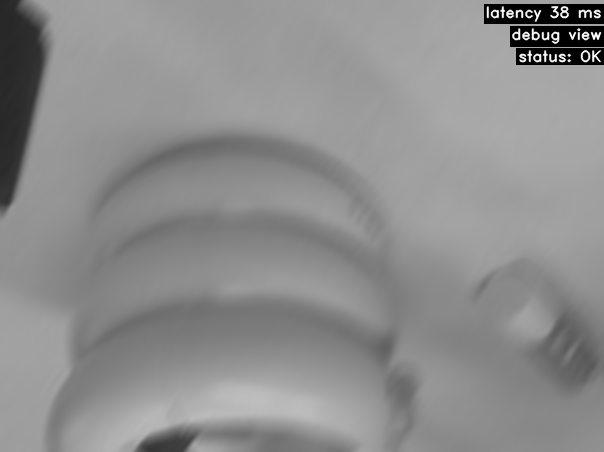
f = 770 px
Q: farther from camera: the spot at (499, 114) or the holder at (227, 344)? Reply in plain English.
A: Checking the spot at (499, 114) against the holder at (227, 344), the farther from the camera turns out to be the spot at (499, 114).
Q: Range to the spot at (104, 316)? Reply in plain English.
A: The range from the camera to the spot at (104, 316) is 23.7 centimeters.
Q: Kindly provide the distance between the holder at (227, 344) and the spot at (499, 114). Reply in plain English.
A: As the crow flies, the holder at (227, 344) to the spot at (499, 114) is 12.0 centimeters.
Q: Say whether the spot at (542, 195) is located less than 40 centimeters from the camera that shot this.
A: yes
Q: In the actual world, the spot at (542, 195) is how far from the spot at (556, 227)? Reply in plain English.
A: Between the spot at (542, 195) and the spot at (556, 227), the distance is 2.2 centimeters.
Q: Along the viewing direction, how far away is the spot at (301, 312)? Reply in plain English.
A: From where the picture was taken, the spot at (301, 312) is about 22.6 centimeters away.
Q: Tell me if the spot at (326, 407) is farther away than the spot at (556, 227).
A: no
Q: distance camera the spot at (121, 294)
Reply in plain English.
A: Measured from the camera, the spot at (121, 294) is 23.5 centimeters away.
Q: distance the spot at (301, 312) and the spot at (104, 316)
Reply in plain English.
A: The Euclidean distance from the spot at (301, 312) to the spot at (104, 316) measures 5.6 centimeters.
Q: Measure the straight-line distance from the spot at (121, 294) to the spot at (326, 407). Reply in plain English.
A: The Euclidean distance from the spot at (121, 294) to the spot at (326, 407) measures 6.8 centimeters.
